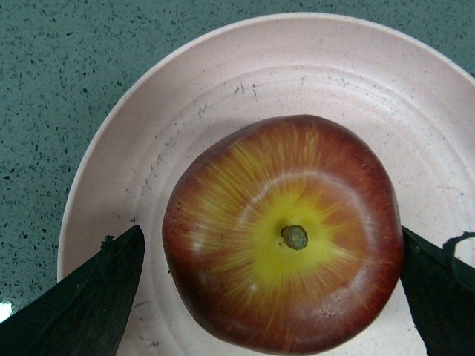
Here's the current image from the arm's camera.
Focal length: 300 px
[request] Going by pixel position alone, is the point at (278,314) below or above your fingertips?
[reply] below
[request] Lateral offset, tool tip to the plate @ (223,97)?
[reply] left: 1.7 cm
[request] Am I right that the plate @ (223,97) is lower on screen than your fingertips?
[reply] no
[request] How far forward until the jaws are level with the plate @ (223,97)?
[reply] 7.2 cm
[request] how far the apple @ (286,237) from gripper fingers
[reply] 2.3 cm
